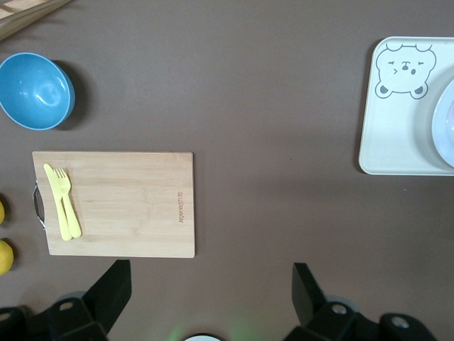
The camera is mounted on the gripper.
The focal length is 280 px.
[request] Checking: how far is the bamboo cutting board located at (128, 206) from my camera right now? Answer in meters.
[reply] 0.588 m from the camera.
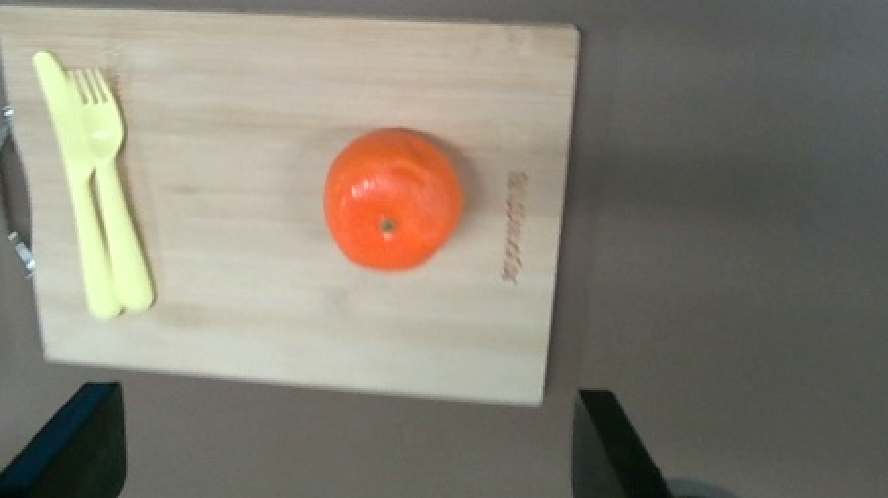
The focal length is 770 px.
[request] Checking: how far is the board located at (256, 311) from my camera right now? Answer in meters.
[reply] 0.482 m from the camera.
